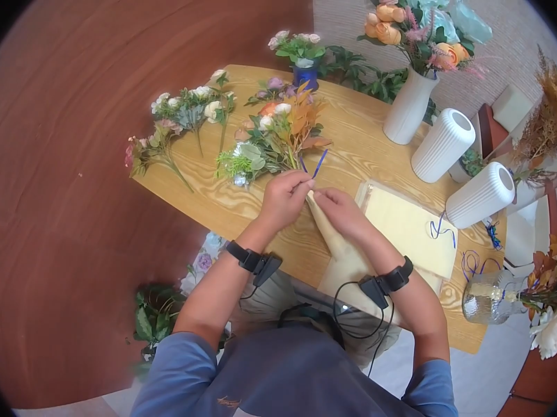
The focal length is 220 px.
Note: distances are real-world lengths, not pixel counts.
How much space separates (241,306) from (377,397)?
0.433 meters

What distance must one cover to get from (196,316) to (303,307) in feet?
1.398

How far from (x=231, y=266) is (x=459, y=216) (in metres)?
0.541

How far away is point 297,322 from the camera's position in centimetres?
50.5

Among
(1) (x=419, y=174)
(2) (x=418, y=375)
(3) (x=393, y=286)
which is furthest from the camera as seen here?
(1) (x=419, y=174)

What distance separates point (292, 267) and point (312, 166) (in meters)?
0.242

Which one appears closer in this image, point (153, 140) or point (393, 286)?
point (393, 286)

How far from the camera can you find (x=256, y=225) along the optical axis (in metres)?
0.382

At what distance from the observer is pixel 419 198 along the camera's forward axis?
45.2cm

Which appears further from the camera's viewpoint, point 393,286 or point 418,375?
point 393,286

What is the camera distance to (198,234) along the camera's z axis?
3.791 ft

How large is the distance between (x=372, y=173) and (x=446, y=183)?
9.29 inches

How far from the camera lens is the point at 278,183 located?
1.185 feet

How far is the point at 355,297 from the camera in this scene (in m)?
0.391

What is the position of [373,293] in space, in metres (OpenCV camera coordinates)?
(0.169, 0.149, 0.330)

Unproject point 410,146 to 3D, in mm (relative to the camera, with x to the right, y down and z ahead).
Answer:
(374, -181, 508)

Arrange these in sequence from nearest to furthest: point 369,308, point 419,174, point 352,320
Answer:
1. point 369,308
2. point 419,174
3. point 352,320

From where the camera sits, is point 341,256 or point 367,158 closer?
point 341,256

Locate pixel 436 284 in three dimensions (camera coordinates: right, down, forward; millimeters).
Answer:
(361, 169, 368)

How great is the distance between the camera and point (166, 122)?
0.533m

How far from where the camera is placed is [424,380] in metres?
0.167

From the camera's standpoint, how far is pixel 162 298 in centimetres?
96.7

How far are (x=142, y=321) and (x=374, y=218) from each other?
1.026m
